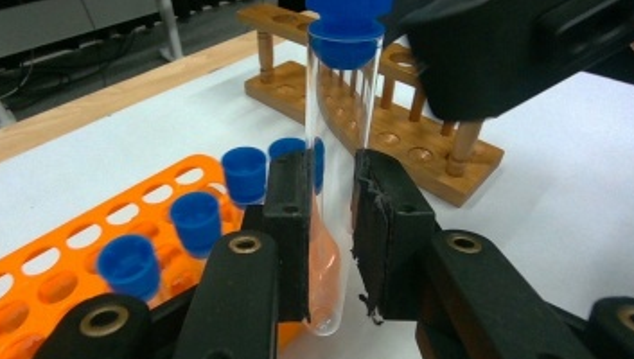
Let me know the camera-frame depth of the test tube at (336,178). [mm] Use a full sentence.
The test tube at (336,178) is at a depth of 78 millimeters.
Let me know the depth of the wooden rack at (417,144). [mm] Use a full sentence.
The wooden rack at (417,144) is at a depth of 318 millimeters.
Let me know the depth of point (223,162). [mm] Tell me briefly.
Point (223,162) is at a depth of 135 millimeters.
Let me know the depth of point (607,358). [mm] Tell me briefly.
Point (607,358) is at a depth of 58 millimeters.
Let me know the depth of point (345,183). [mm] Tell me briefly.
Point (345,183) is at a depth of 80 millimeters.
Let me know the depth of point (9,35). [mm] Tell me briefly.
Point (9,35) is at a depth of 1313 millimeters.
